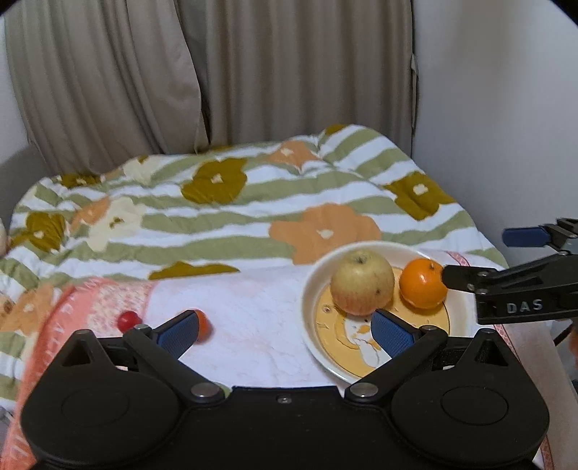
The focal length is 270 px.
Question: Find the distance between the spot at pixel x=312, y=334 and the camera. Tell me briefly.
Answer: About 26.4cm.

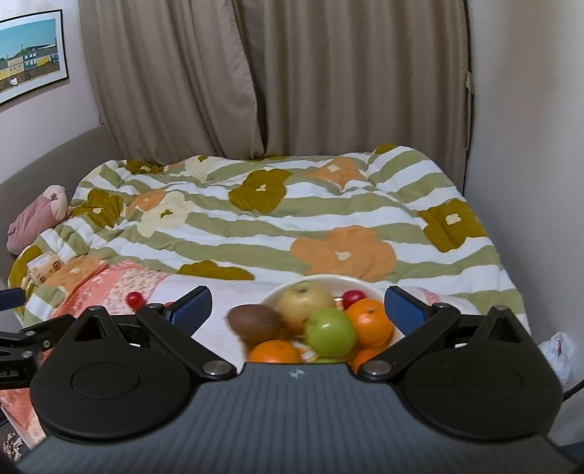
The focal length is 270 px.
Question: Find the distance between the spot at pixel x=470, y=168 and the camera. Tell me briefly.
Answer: About 112.8cm.

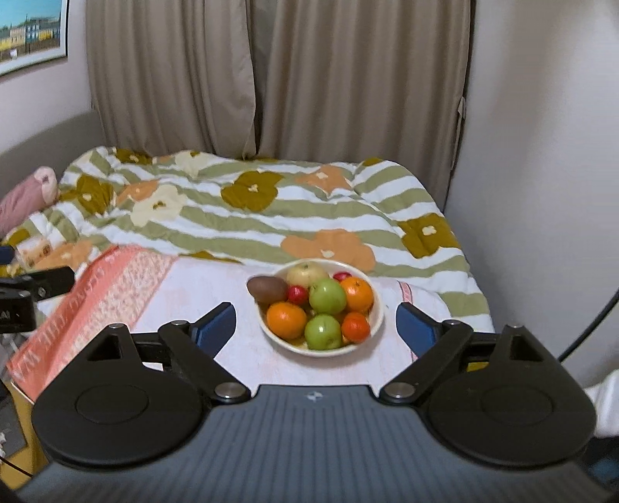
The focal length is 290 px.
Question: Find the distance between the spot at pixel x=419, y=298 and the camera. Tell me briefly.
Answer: About 48.5cm.

